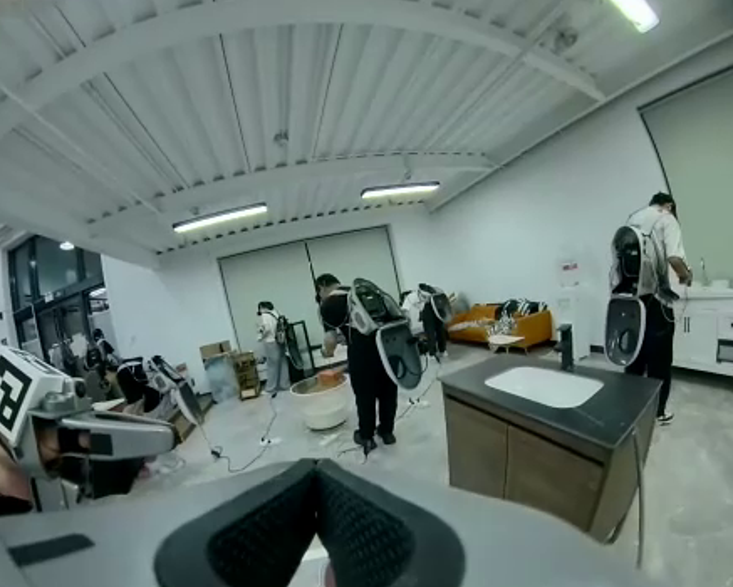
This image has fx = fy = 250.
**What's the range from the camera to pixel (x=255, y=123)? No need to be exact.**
roughly 1.9 metres

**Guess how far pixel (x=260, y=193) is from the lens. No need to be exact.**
roughly 3.3 metres

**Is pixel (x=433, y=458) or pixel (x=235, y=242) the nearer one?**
pixel (x=433, y=458)

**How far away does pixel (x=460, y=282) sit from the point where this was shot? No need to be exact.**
roughly 5.1 metres

